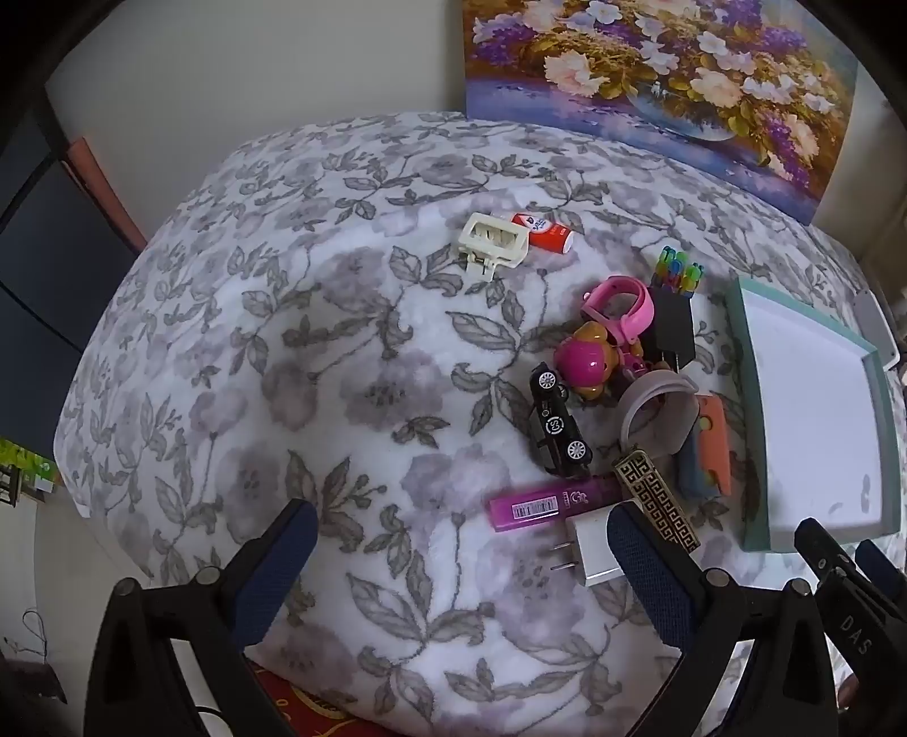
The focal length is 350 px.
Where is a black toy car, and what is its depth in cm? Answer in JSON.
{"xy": [565, 454], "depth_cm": 18.1}
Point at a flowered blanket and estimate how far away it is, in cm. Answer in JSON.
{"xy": [297, 336], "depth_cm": 25.7}
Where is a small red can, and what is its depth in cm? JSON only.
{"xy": [552, 236], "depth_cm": 25.8}
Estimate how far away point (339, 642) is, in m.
0.170
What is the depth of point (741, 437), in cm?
20.0
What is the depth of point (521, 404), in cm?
22.3
